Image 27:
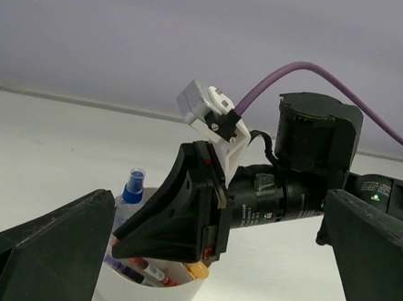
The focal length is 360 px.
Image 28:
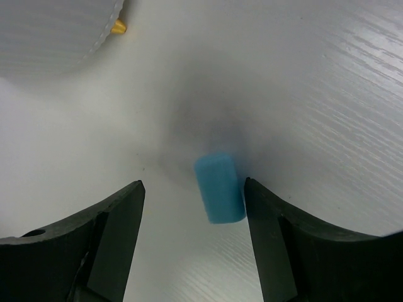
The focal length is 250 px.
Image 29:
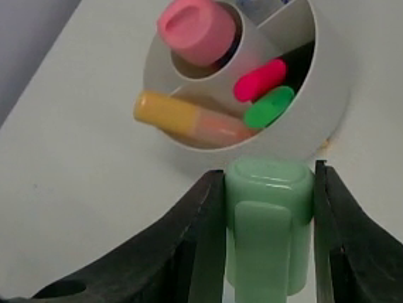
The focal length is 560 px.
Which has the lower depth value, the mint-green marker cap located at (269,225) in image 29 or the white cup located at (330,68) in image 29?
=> The mint-green marker cap is nearer.
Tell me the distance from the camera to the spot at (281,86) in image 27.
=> It's 80.1 centimeters away.
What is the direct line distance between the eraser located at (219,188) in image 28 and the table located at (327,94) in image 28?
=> roughly 7.5 centimeters
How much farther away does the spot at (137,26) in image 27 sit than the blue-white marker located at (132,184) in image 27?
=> Around 27.5 centimeters deeper.
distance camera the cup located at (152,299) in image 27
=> It's roughly 39.7 centimeters from the lens.
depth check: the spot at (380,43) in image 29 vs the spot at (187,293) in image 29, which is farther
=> The spot at (380,43) in image 29 is further.
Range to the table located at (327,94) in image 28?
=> Around 12.2 centimeters.
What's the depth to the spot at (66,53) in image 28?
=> 13.4 centimeters from the camera.
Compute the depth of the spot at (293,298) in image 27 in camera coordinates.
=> I'd estimate 50.7 centimeters.
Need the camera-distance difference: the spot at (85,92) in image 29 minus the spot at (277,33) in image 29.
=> The spot at (85,92) in image 29 is farther by 21.4 centimeters.
